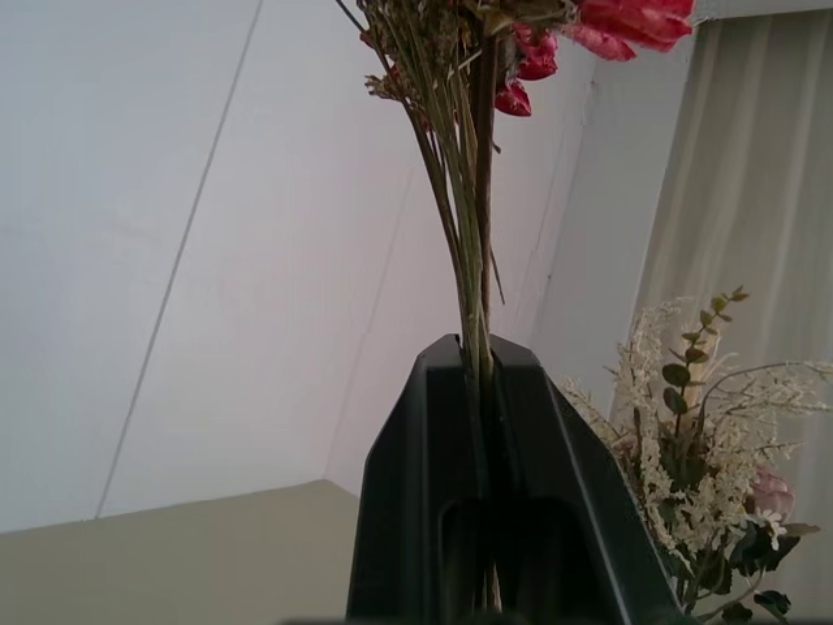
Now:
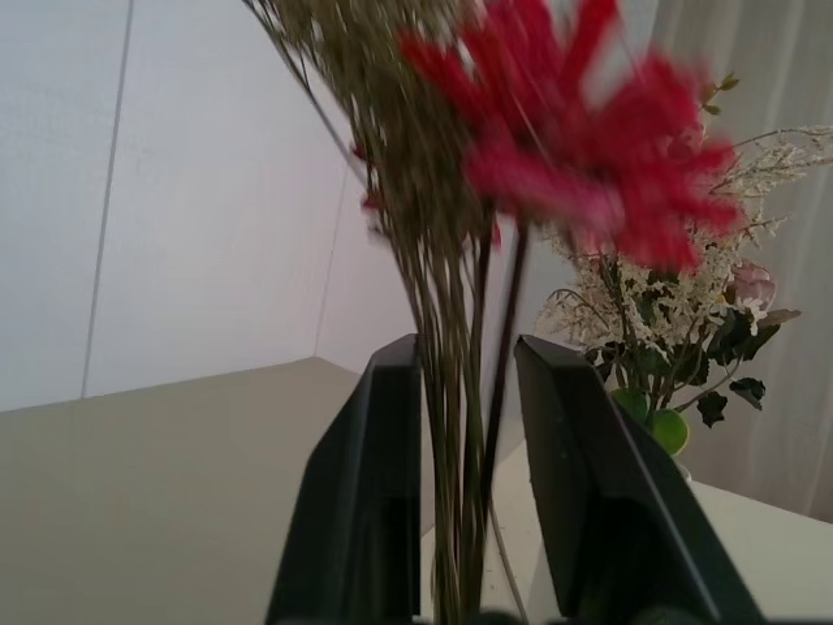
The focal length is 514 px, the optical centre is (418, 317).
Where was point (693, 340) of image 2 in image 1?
[714, 546]
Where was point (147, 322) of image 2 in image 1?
[172, 441]
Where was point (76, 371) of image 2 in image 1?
[96, 489]
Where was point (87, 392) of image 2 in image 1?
[103, 511]
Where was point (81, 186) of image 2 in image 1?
[135, 314]
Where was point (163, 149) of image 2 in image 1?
[213, 281]
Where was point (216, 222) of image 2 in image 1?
[250, 347]
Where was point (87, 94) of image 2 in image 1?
[157, 235]
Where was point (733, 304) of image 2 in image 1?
[753, 515]
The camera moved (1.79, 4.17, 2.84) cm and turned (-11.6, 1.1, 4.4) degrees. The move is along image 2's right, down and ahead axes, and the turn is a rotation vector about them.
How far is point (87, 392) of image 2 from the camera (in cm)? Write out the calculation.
In image 1: (103, 511)
Lens distortion: small
With the camera's turn undone = (103, 511) rotated by (11.6, -1.1, -4.4) degrees = (119, 423)
Parallax in x = 119 - 87 = 32 px
Pixels from centre = 119 - 418 = -299 px
Depth = (focal length * move right - pixels from centre * move ahead) / parallax = (514 * 1.79 - (-299) * 2.84) / 32 = (920.06 - (-849.16)) / 32 = 1769.22 / 32 = 55.3 cm
